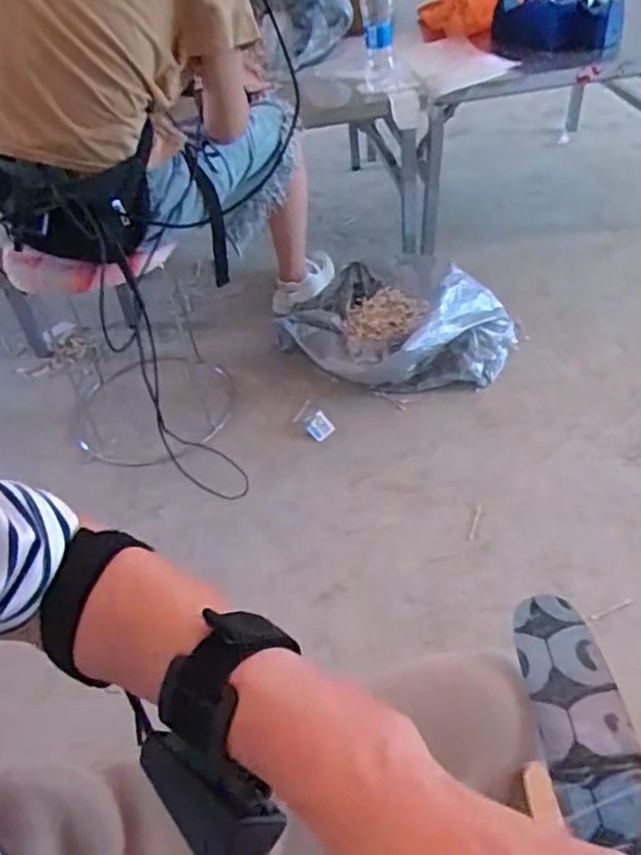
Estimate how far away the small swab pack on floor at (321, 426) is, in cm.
138.4
